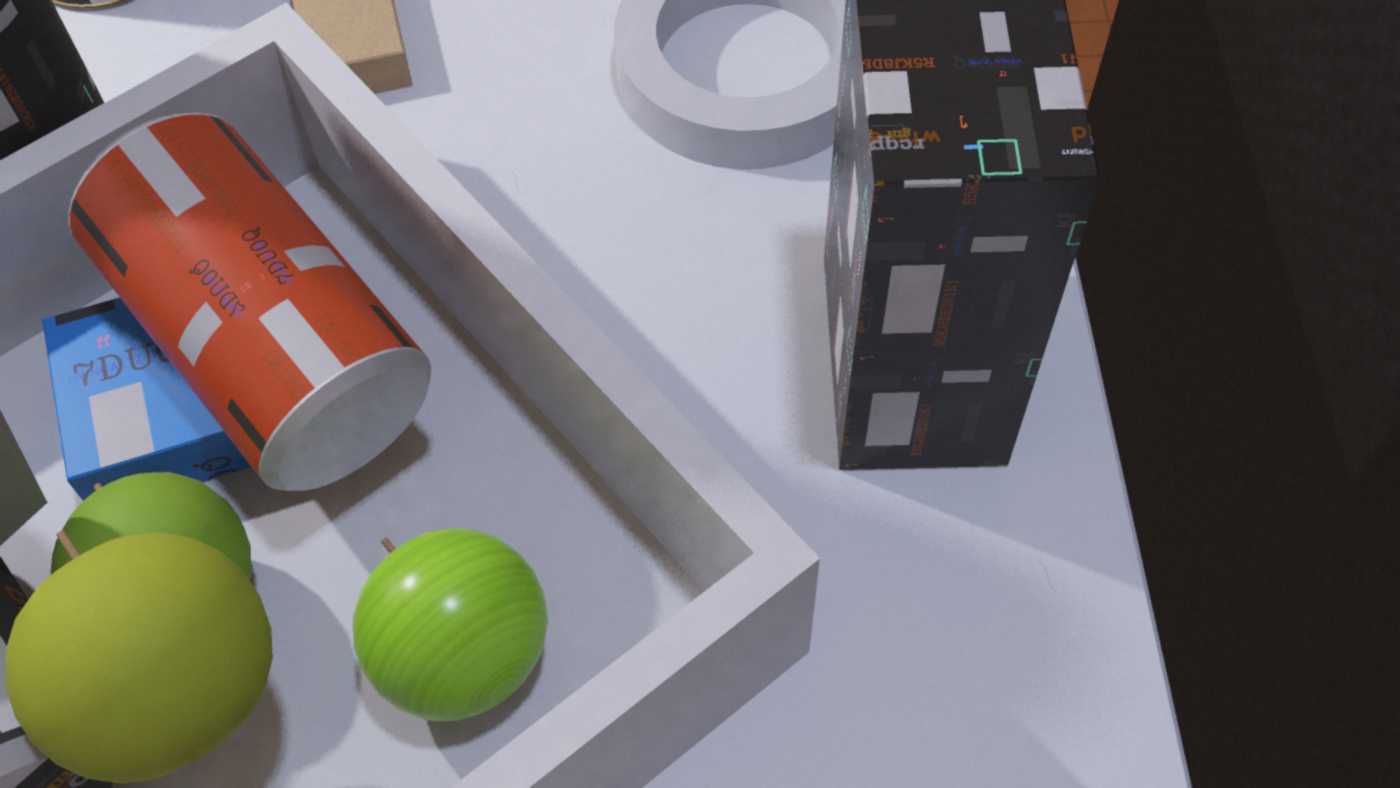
Input: Order the box at [950, 223] and the surface at [1099, 146] by distance to the camera: which is closest?
Output: box at [950, 223]
Input: Depth reading at the can at [248, 300], in mm? A rough figure will do.
Output: 479
Input: Who is nearer to the camera, the surface at [120, 726] or the surface at [538, 163]?
Output: surface at [120, 726]
